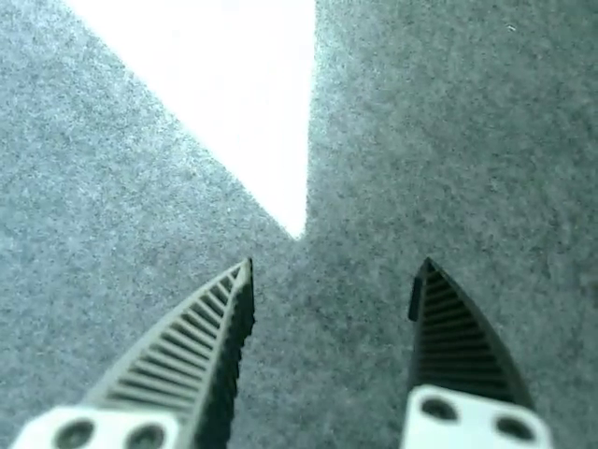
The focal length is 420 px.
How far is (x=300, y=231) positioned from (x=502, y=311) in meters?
0.125

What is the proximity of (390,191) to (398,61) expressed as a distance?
0.278 feet

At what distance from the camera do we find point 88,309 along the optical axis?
0.682ft

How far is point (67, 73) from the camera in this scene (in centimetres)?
22.8

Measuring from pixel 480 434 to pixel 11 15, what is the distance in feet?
0.945

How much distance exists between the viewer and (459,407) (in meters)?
0.074

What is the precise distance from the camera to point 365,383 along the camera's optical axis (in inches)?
8.75

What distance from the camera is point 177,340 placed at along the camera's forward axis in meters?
0.096

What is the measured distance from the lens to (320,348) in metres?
0.222

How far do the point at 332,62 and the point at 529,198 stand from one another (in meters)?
0.147

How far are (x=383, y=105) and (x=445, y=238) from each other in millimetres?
88

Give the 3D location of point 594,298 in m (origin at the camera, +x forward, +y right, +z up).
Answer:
(0.254, 0.178, -0.043)

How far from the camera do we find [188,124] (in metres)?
0.234

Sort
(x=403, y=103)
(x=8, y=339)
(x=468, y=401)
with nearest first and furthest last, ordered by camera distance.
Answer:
(x=468, y=401) → (x=8, y=339) → (x=403, y=103)

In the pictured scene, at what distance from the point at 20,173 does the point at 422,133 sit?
0.733 ft

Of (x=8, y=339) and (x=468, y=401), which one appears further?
(x=8, y=339)

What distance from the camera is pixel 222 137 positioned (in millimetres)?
235

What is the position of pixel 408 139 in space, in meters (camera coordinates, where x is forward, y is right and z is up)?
(0.255, 0.067, 0.052)

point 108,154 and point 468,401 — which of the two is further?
point 108,154

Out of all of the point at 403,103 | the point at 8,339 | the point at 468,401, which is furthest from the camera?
the point at 403,103

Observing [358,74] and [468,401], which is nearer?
[468,401]

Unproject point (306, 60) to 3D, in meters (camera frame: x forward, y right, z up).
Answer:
(0.254, 0.005, 0.100)

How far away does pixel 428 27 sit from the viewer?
272 mm
